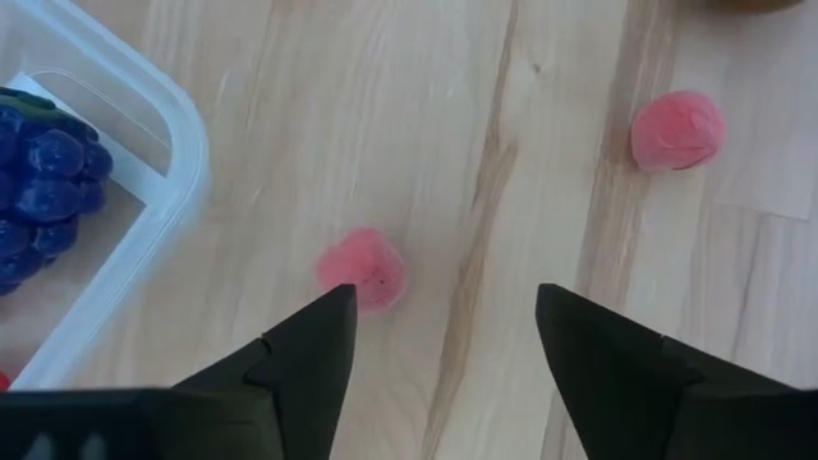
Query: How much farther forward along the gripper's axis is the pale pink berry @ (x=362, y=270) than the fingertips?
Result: About 4.4 cm.
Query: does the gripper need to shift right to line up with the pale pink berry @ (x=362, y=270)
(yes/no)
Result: No.
